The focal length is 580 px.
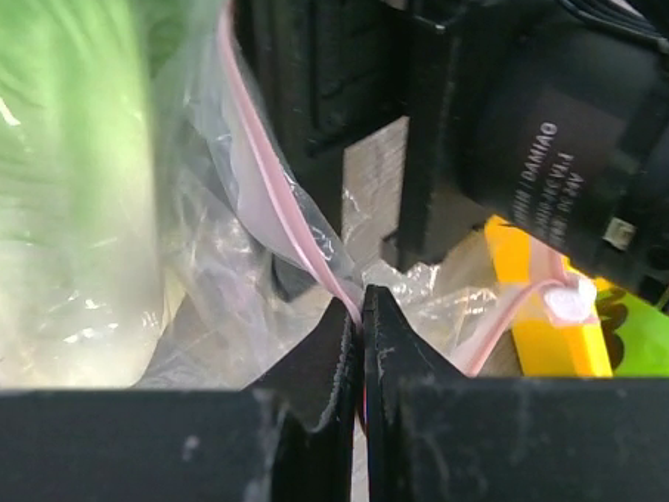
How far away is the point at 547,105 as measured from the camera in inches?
4.62

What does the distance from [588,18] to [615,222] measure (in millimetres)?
43

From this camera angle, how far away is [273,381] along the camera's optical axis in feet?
0.289

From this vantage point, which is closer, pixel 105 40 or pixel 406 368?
pixel 406 368

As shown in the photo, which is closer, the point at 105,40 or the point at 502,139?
the point at 502,139

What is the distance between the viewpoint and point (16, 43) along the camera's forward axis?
19.6cm

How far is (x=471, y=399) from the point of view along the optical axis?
3.4cm

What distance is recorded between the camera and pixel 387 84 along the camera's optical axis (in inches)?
5.26

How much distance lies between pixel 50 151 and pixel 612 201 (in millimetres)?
174

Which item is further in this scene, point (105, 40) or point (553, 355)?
point (553, 355)

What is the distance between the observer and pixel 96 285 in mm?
208

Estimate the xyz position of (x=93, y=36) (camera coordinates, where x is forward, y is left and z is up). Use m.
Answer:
(0.207, 0.085, 0.076)

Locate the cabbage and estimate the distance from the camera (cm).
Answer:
(24,136), 19.4 cm

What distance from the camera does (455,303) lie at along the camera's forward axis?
0.952ft

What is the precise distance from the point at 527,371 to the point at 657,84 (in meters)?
0.227

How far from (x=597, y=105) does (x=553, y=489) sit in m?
0.100

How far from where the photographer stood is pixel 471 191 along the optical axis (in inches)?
5.56

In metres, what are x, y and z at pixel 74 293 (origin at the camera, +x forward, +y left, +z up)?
(0.204, 0.088, -0.014)
